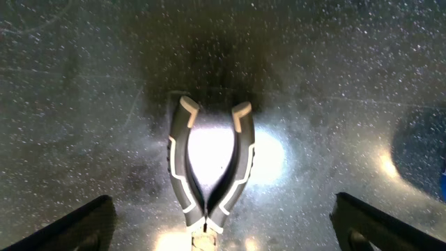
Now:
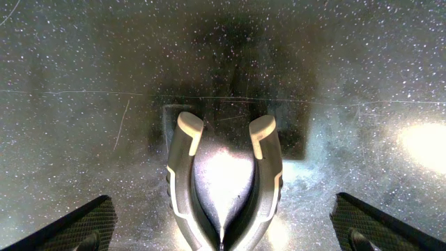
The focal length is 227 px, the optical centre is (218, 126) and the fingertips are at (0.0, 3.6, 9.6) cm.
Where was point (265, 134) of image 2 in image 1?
[244, 113]
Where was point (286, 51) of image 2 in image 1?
[260, 58]
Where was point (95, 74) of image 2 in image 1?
[118, 64]
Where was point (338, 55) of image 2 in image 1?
[295, 63]
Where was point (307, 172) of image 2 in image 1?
[274, 149]
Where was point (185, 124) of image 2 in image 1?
[186, 103]
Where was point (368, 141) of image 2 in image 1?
[317, 127]
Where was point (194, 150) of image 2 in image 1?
[191, 123]
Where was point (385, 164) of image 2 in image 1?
[329, 144]
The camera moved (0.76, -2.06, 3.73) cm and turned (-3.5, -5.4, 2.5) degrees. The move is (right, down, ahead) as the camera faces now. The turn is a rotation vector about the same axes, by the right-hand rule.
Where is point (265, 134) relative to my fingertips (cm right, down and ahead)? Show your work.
In image 1: (244, 113)
Lens distortion: small
Without the rotation = (244, 113) rotated by (3.5, 5.4, -2.5) degrees = (265, 97)
Parallax in y = 97 − 134 = -37 px
Pixels from centre = 97 − 126 = -29 px
Depth = (focal length × move down − pixels from centre × move ahead) / parallax = (227 × (-2.06) − (-29) × 3.73) / (-37) = (-467.62 − (-108.17)) / (-37) = -359.45 / (-37) = 9.7 cm
Right of the camera = (x − centre x) × depth / focal length = (265 − 218) × 9.7 / 227 = 2.0 cm
Down from the camera = (y − centre y) × depth / focal length = (134 − 126) × 9.7 / 227 = 0.3 cm
Offset = (right, down, depth) − fingertips = (2.0, 0.3, 9.7) − (0.0, 3.6, 9.6) = (2.0, -3.3, 0.1) cm
If I closed now, would that point be between the fingertips? no
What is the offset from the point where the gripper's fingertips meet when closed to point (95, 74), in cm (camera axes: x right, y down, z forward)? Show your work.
In image 1: (118, 64)
Lens distortion: small
Without the rotation = (118, 64) rotated by (3.5, 5.4, -2.5) degrees = (138, 55)
Parallax in x = 138 − 95 = 43 px
Pixels from centre = 138 − 218 = -80 px
Depth = (focal length × move right − pixels from centre × move ahead) / parallax = (227 × 0.76 − (-80) × 3.73) / 43 = (172.52 − (-298.4)) / 43 = 470.92 / 43 = 11.0 cm
Right of the camera = (x − centre x) × depth / focal length = (95 − 218) × 11.0 / 227 = -6.0 cm
Down from the camera = (y − centre y) × depth / focal length = (74 − 126) × 11.0 / 227 = -2.5 cm
Offset = (right, down, depth) − fingertips = (-6.0, -2.5, 11.0) − (0.0, 3.6, 9.6) = (-6.0, -6.1, 1.4) cm
If I closed now, would that point be between the fingertips? no
